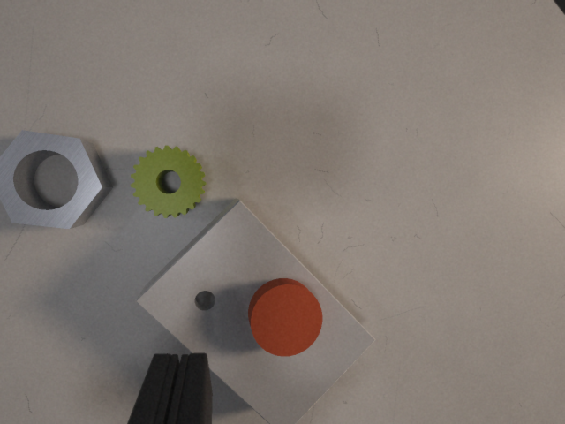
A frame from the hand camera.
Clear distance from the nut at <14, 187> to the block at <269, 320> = 4 cm
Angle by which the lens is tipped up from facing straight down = 11 degrees
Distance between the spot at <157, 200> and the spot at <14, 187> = 6 cm
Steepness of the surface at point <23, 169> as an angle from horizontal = 90 degrees
